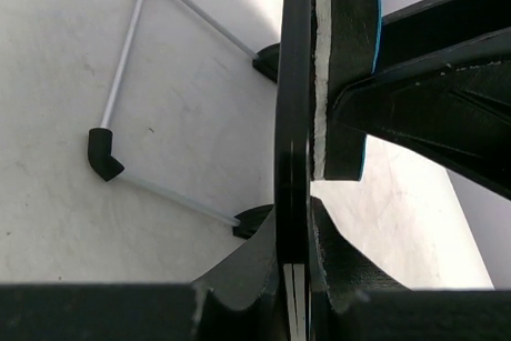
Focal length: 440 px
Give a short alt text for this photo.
Black gripper above a pale surface with thin rods
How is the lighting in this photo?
The pale surface is lit unevenly, with brighter patches at the top and right, while the black parts are quite dark.
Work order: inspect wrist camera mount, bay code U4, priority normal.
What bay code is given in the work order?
The bay code is U4.
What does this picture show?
A close view of black gripper parts and a dark upright piece over a pale surface, where thin grey rods are joined by black connectors.
